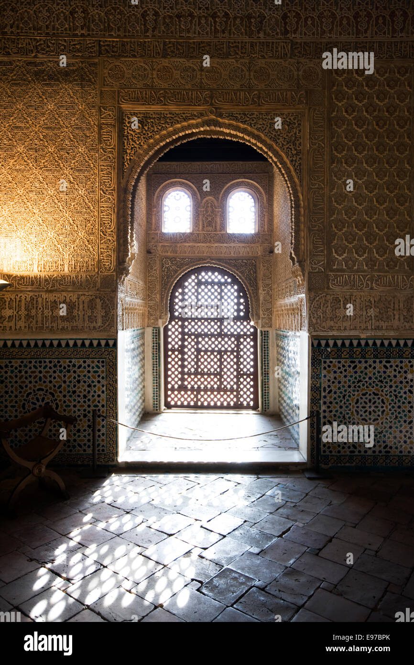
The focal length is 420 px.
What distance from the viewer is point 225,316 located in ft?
22.1

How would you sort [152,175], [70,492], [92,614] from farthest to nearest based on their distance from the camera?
[152,175], [70,492], [92,614]

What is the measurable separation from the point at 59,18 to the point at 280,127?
7.64 ft

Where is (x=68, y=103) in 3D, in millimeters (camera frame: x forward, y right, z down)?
(4027, -1314, -2177)

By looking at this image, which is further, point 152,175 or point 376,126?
point 152,175

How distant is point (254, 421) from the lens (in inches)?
234

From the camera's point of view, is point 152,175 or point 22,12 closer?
point 22,12

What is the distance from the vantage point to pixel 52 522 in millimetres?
2973

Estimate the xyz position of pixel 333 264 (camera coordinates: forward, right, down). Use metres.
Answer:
(4.07, 1.21, -0.65)

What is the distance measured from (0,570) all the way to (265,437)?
10.7 ft

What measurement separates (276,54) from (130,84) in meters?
1.42

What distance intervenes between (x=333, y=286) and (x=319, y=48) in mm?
2273

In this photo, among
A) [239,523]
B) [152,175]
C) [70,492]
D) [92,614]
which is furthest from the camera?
[152,175]

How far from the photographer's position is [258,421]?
5.96 meters

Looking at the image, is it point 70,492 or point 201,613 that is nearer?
point 201,613

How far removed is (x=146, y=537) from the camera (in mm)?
2793

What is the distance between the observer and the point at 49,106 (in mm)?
4016

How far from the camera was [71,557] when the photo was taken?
2535 millimetres

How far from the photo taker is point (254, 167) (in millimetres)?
6473

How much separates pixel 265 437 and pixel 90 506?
7.92 feet

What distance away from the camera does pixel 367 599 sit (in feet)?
7.06

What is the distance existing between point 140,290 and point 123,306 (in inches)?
55.7

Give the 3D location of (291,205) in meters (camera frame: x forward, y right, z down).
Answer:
(4.14, 0.83, -1.24)
